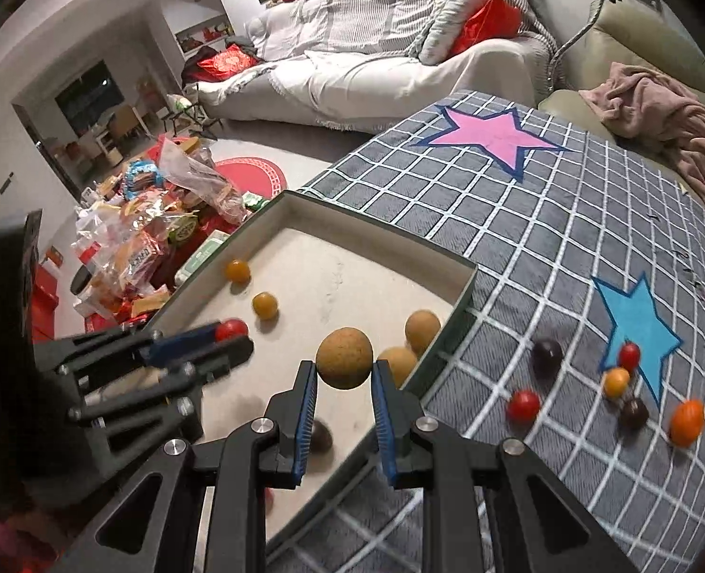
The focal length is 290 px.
Can you measure the checked cloth at (515, 239) to the round tan fruit at (345, 358)?
(A) 215 mm
(B) 52 mm
(C) 106 mm
(D) 25 mm
Answer:
(A)
Can you measure the spot at pixel (566, 185) to the spot at pixel (425, 99)?
(A) 424 mm
(B) 1369 mm
(C) 236 mm
(D) 762 mm
Answer:
(D)
Can you measure the spot at pixel (323, 546) to the spot at pixel (104, 213)?
(A) 916 mm
(B) 427 mm
Answer:
(A)
Can you measure the spot at pixel (221, 373) to the spot at pixel (138, 162)?
(A) 1606 mm
(B) 900 mm
Answer:
(B)
what is distance of the checked cloth at (515, 239) to the camera
(A) 130 mm
(B) 239 mm
Answer:
(B)
For this image, determine the depth of the spot at pixel (221, 373).
(A) 136 mm
(B) 274 mm
Answer:
(A)
Compare the depth of the spot at pixel (138, 162) and the round tan fruit at (345, 358); which is closer to the camera?
(A) the round tan fruit at (345, 358)
(B) the spot at pixel (138, 162)
Answer:
(A)
